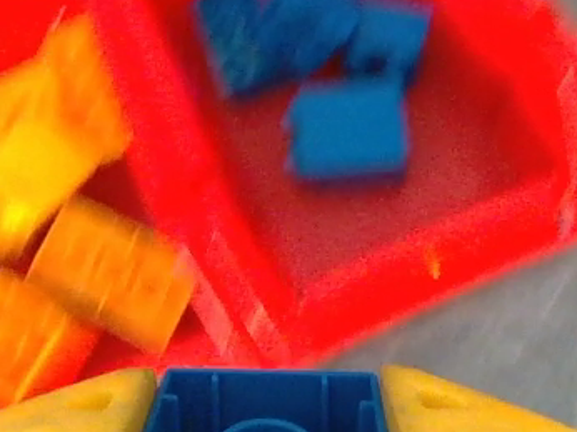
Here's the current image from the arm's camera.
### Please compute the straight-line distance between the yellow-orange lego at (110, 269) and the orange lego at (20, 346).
Just about 41 mm.

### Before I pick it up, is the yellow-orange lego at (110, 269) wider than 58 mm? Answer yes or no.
no

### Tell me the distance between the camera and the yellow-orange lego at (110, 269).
Estimated at 244 mm.

